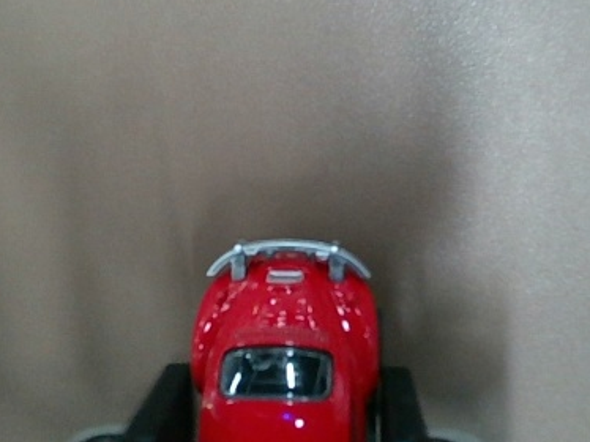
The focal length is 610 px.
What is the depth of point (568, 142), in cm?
15.2
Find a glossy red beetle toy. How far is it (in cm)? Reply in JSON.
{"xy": [286, 333], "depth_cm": 12.9}
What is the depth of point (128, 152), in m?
0.157
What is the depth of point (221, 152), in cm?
15.6
